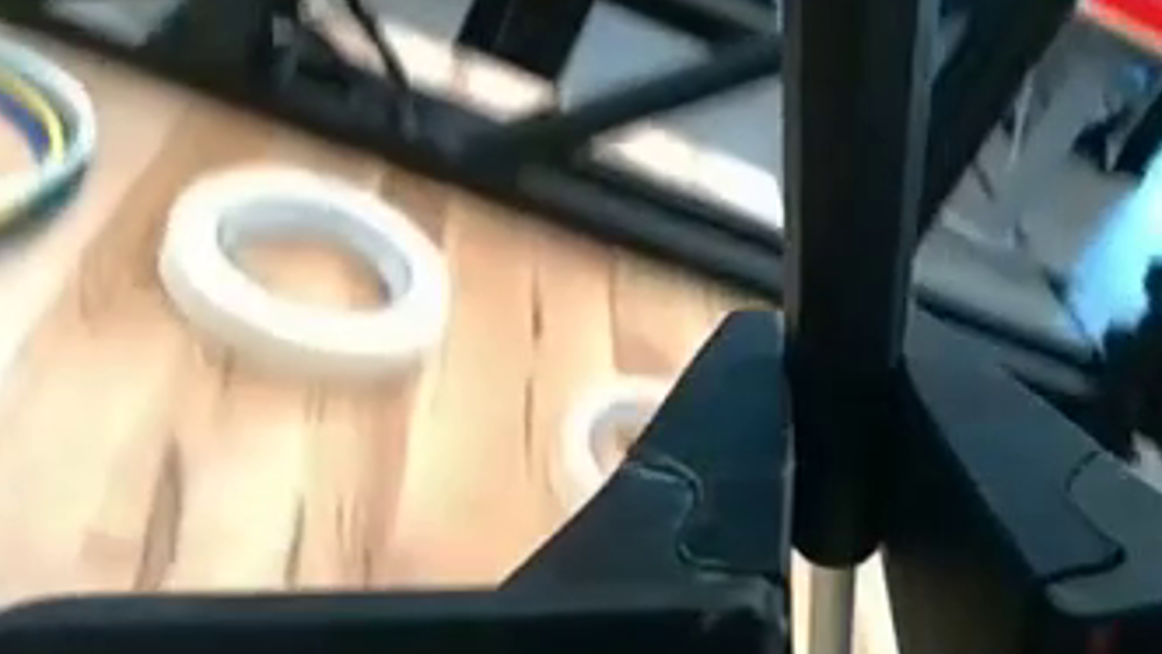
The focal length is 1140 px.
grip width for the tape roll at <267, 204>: 11.3 centimeters
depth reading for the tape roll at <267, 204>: 48.3 centimeters
